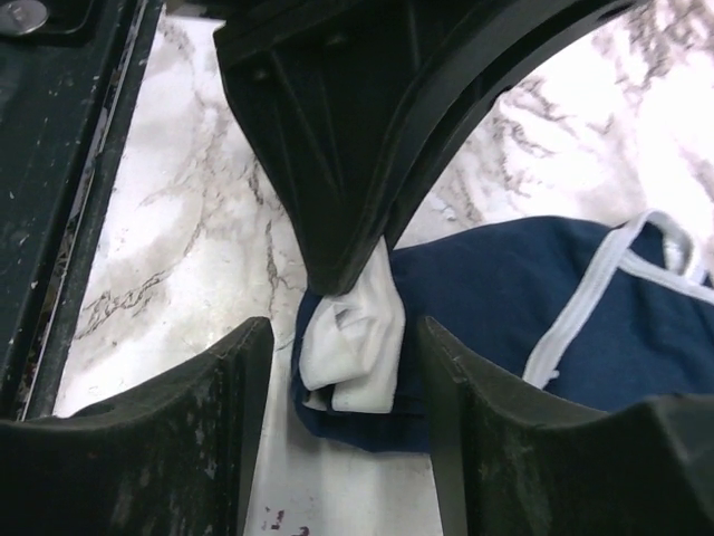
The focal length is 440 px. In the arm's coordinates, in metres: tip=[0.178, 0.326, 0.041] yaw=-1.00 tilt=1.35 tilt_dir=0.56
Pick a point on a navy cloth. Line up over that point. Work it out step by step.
Navy cloth: pixel (497, 284)
Going straight down, the gripper lands at: (343, 328)
Error right in the picture ~ 0.062 m
Error up in the picture ~ 0.024 m
Picture right, in the arm's axes = (cos(yaw), sin(yaw)) = (cos(-1.00), sin(-1.00)) = (0.540, -0.841)
Picture up, in the arm's axes = (-sin(yaw), cos(yaw)) = (0.841, 0.540)
Move = error right * picture right + error up * picture up = 0.062 * (0.540, -0.841) + 0.024 * (0.841, 0.540) = (0.054, -0.039) m
Goal = tip + move = (0.178, 0.326) + (0.054, -0.039) = (0.232, 0.287) m
Length of the move = sqrt(0.054**2 + (-0.039)**2) = 0.067 m
Lined up already (within 0.02 m)? 0.067 >= 0.02, so no
